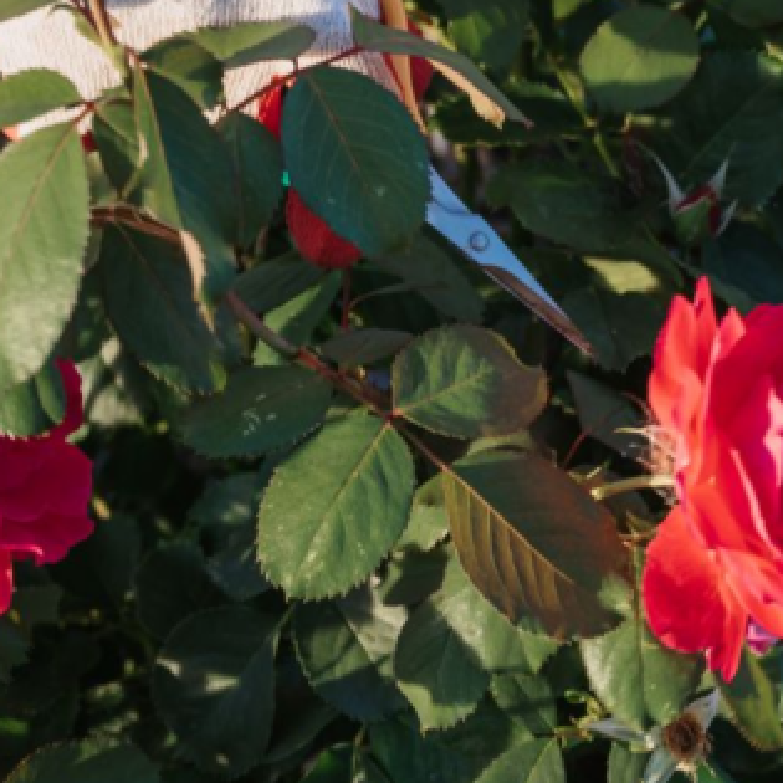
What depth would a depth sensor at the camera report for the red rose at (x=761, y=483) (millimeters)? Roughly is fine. 556
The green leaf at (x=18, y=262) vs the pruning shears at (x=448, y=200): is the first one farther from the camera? No.
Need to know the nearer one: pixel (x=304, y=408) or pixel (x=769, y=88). pixel (x=304, y=408)
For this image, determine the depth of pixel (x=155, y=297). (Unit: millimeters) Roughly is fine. 599
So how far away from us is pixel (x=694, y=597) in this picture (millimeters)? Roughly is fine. 587
